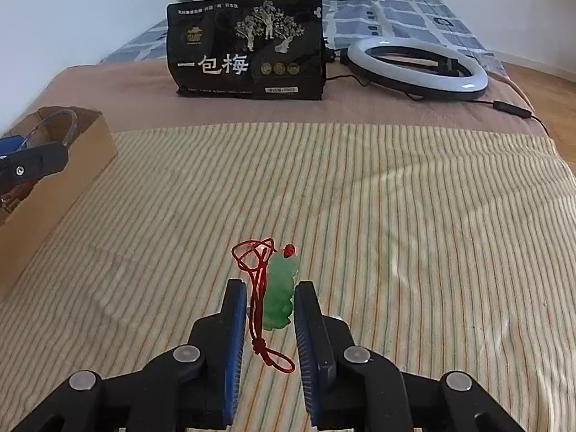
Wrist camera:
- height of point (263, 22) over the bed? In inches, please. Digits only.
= 4.2
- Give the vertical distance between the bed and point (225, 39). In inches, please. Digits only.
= 3.3
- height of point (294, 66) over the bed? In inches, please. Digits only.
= 1.9
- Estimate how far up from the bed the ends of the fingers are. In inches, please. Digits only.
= 4.7
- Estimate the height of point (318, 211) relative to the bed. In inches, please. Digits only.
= 0.0
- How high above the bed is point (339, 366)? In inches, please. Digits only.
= 6.3
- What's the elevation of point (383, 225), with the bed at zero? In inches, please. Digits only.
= 0.0
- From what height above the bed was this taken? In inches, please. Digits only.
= 9.4
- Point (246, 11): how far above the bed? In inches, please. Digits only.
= 4.9
